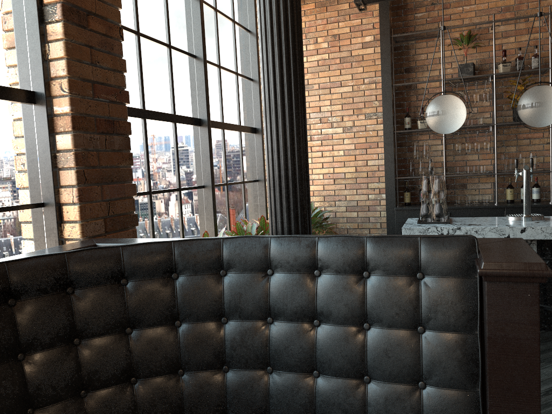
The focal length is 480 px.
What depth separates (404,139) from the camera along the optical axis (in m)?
6.22

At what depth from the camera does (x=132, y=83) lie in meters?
3.16

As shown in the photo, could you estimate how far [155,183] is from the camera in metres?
3.38

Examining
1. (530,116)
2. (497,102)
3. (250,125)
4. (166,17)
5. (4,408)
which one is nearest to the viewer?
(4,408)

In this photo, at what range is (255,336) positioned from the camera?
1730 mm

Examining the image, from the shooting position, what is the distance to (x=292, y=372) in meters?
1.68

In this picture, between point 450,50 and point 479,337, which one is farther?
point 450,50

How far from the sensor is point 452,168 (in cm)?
606

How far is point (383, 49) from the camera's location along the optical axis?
581cm

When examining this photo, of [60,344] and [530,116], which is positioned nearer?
[60,344]

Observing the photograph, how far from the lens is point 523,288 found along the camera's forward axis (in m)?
1.37

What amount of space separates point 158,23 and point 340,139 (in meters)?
3.16

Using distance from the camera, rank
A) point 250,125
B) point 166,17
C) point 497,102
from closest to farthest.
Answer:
1. point 166,17
2. point 250,125
3. point 497,102

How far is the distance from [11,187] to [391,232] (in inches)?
181

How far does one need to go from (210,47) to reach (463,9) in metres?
3.46

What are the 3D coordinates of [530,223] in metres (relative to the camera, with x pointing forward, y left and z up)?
(3.86, -2.05, -0.14)

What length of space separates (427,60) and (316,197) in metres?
2.23

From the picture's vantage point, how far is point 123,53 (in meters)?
3.08

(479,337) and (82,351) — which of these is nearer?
(479,337)

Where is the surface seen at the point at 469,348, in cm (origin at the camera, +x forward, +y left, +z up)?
(150, -61, -44)

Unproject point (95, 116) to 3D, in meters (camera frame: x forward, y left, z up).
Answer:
(2.55, 0.96, 0.48)

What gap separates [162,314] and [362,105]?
4.78 m

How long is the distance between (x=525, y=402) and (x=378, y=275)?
557 millimetres
